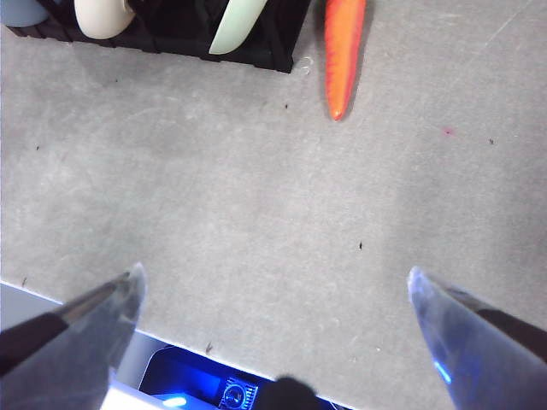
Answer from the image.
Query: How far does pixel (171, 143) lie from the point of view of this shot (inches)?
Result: around 16 inches
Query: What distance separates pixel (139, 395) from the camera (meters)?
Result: around 0.35 meters
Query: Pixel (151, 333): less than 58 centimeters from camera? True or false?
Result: true
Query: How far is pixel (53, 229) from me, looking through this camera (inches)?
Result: around 16 inches
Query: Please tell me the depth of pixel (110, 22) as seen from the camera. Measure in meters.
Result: around 0.39 meters
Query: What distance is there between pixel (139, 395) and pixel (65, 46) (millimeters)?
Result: around 428 millimeters
